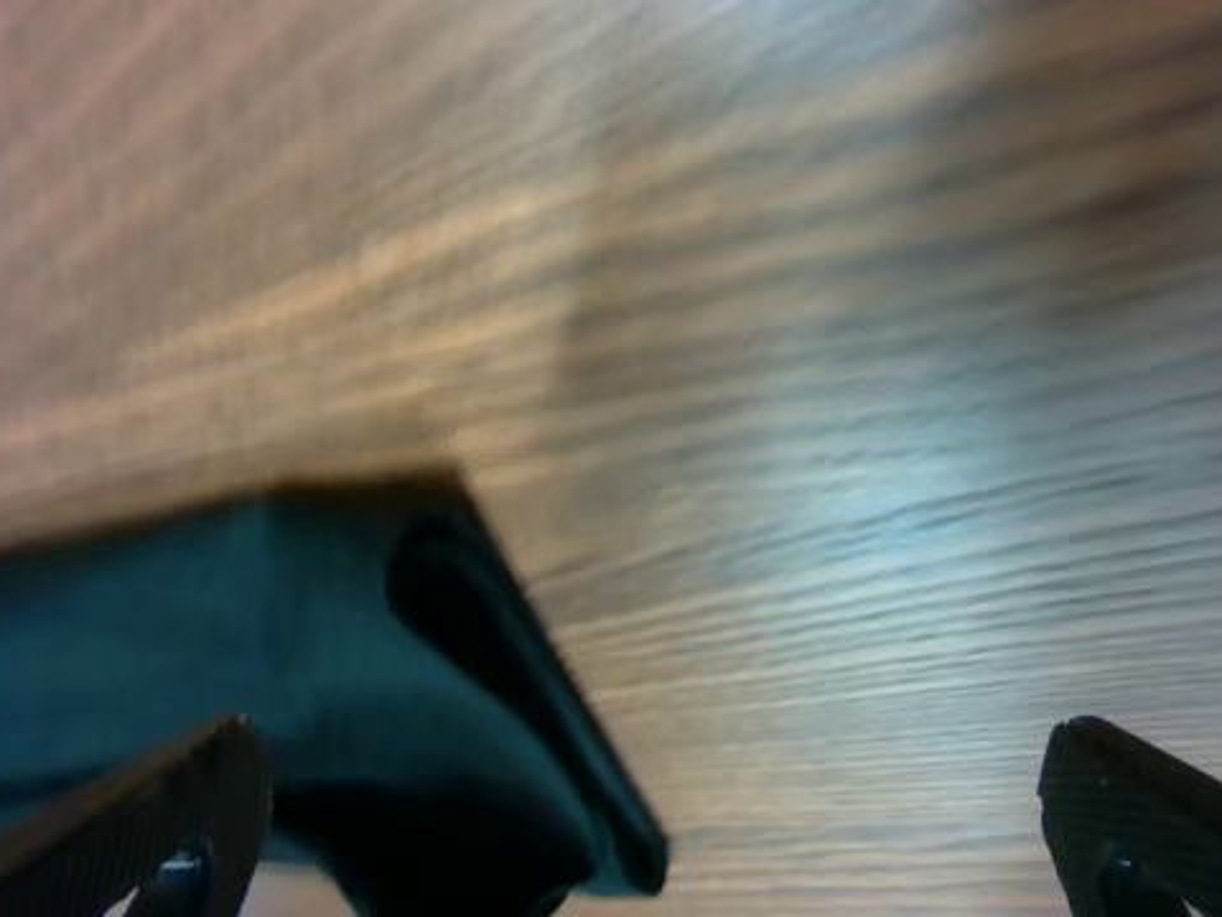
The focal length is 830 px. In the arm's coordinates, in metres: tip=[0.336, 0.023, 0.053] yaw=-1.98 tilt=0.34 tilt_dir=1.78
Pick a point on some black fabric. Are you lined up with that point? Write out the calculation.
Black fabric: pixel (314, 612)
Where the gripper would land: (756, 455)
Error right in the image ≈ -0.108 m
Error up in the image ≈ -0.071 m
Image right, in the arm's axes = (cos(yaw), sin(yaw)) = (cos(-1.98), sin(-1.98)) = (-0.398, -0.917)
Image up, in the arm's axes = (-sin(yaw), cos(yaw)) = (0.917, -0.398)
Move = error right · image right + error up · image up = -0.108 · (-0.398, -0.917) + (-0.071) · (0.917, -0.398) = (-0.022, 0.127) m
New position = tip + move = (0.336, 0.023) + (-0.022, 0.127) = (0.314, 0.150) m
Distance to move = √((-0.022)² + 0.127²) = 0.129 m
Lined up (within 0.02 m)? 0.129 ≥ 0.02, so no
